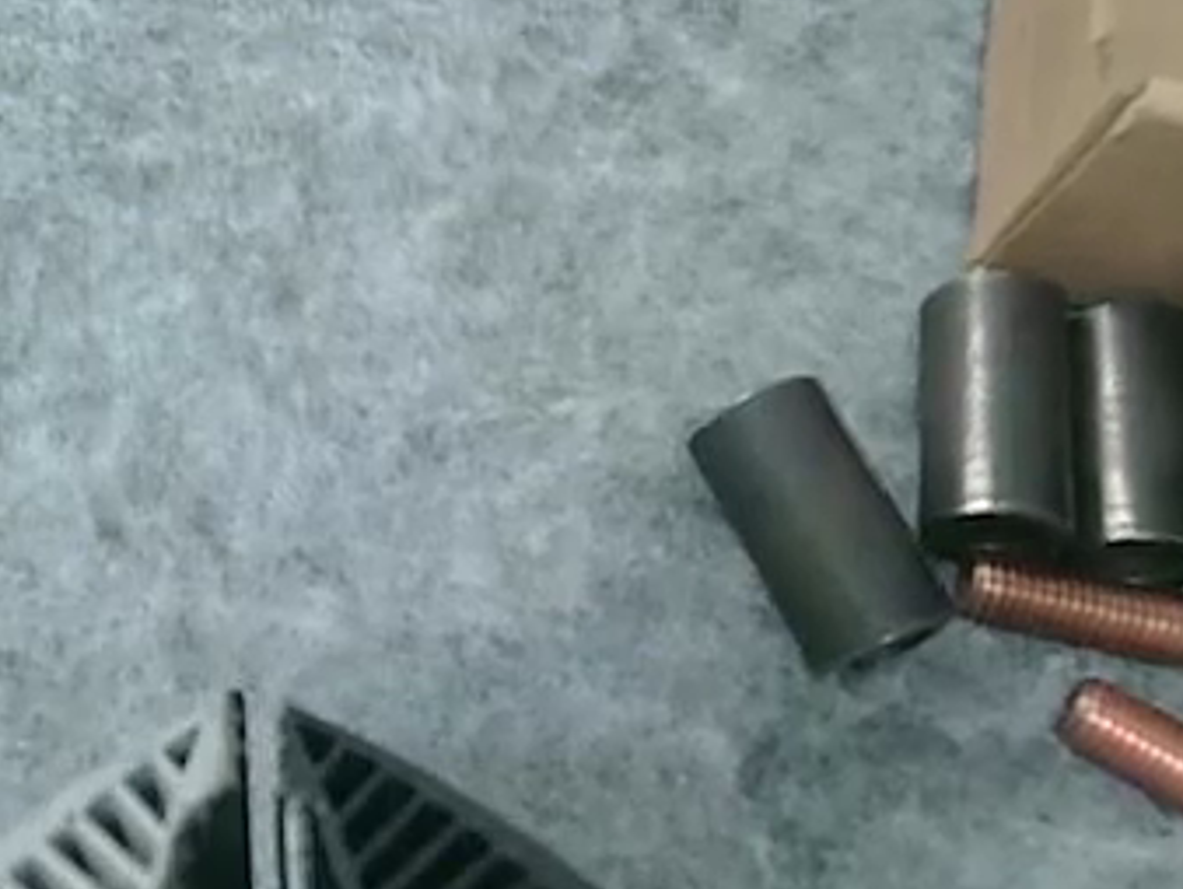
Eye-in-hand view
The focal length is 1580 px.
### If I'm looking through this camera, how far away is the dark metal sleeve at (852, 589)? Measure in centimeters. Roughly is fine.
Roughly 17 cm

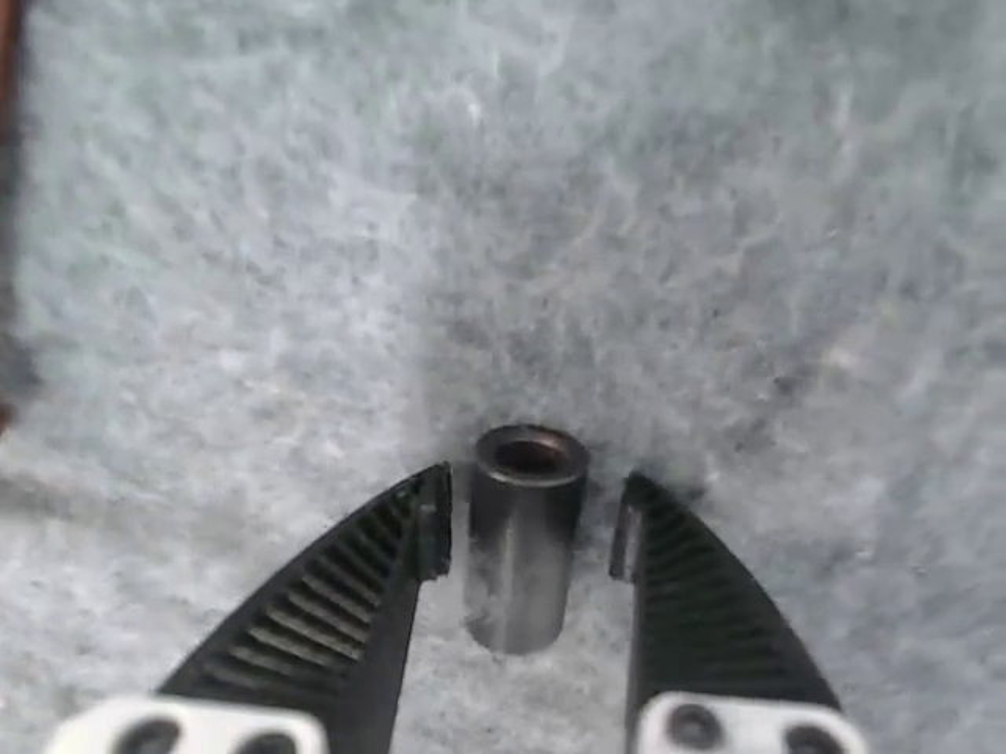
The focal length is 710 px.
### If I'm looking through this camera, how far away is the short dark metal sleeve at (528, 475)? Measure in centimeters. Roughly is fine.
Roughly 11 cm

